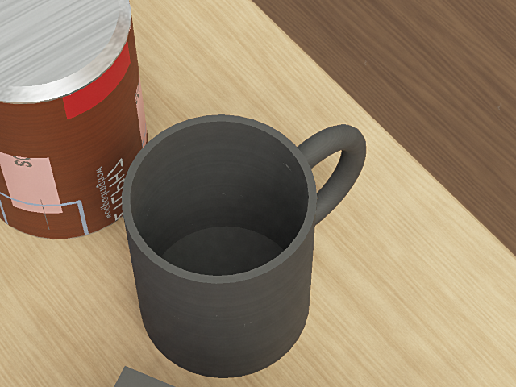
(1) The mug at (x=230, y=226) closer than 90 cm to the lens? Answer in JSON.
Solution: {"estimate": true}
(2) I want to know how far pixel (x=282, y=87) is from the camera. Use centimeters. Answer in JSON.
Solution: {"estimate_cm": 61.3}
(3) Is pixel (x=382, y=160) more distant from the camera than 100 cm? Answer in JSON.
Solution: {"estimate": false}
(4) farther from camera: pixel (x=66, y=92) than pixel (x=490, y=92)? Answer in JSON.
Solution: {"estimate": false}
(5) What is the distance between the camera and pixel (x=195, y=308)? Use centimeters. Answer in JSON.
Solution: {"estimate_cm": 49.0}
